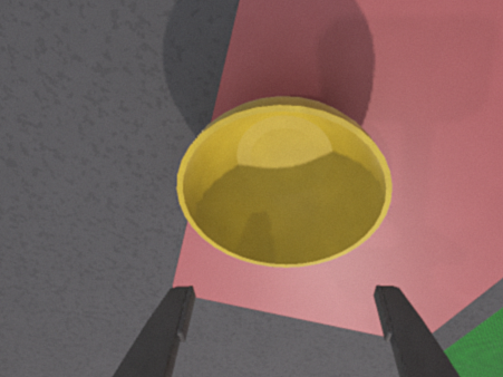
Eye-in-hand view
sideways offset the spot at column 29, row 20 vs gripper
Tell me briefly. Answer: 13 cm left.
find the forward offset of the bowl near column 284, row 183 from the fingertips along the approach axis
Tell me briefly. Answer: About 10 cm, forward only.
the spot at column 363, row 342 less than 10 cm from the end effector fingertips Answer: No.
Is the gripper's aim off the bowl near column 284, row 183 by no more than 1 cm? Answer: No.
